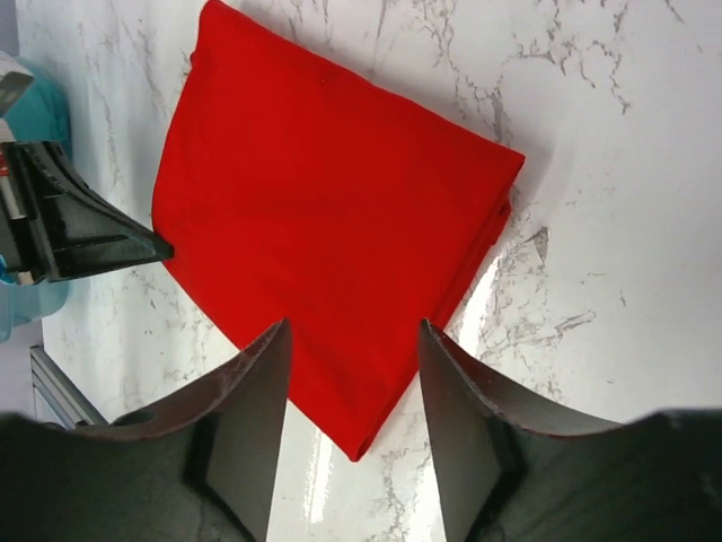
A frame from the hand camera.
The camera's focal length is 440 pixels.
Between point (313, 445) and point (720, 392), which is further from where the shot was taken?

point (313, 445)

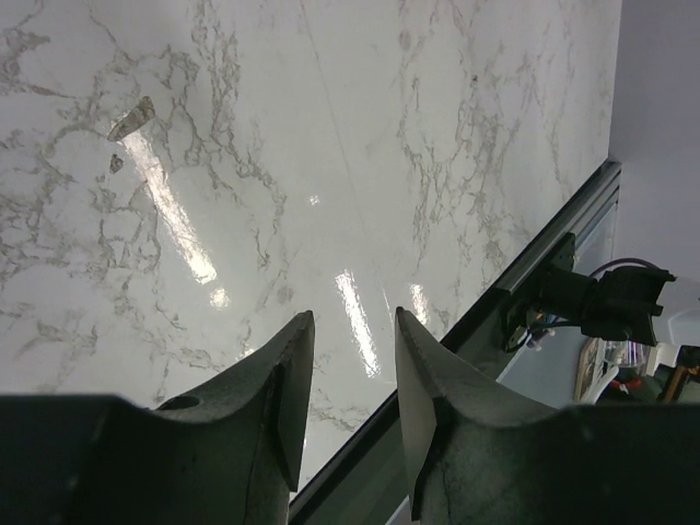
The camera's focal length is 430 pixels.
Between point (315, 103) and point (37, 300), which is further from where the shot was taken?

point (315, 103)

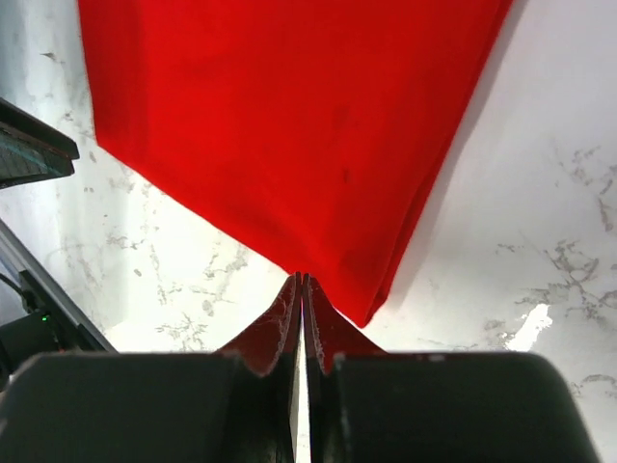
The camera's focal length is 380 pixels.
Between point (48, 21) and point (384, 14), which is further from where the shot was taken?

point (48, 21)

